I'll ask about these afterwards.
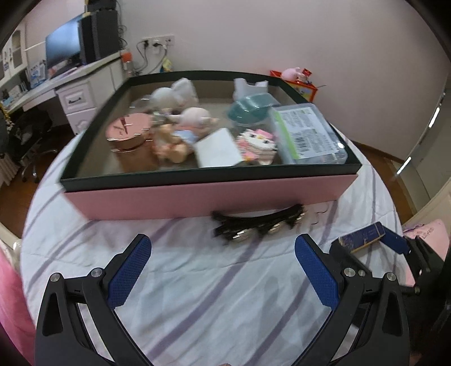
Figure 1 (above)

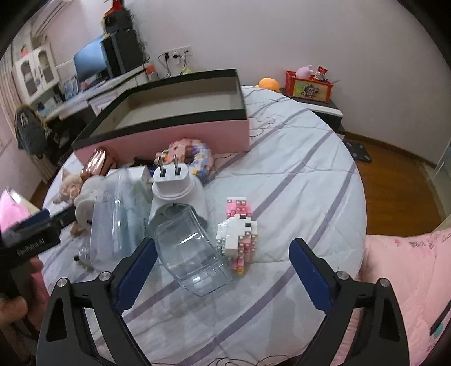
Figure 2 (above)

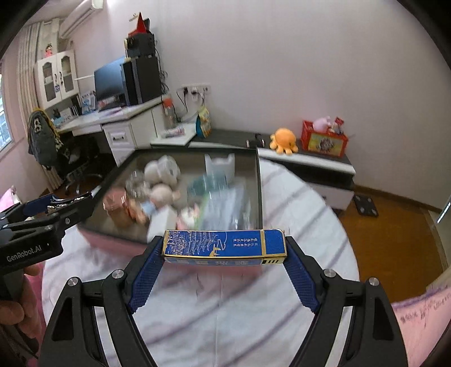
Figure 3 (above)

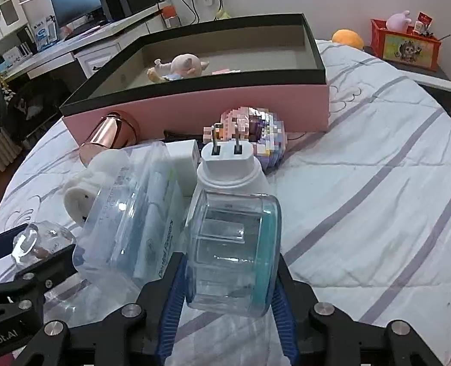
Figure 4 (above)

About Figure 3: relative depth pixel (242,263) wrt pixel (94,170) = -1.56 m.
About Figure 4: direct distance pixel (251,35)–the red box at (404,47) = 1.00 m.
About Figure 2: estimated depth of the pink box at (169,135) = 0.20 m.
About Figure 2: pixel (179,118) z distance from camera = 0.18 m.
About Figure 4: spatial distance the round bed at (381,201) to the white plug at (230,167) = 0.11 m.
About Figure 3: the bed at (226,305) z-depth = 0.18 m.
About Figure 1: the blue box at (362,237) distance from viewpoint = 0.13 m.
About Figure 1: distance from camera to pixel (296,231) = 0.15 m.
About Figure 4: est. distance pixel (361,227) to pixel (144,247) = 0.13 m.
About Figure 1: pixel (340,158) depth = 0.13 m.
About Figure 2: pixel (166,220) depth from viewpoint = 0.13 m.
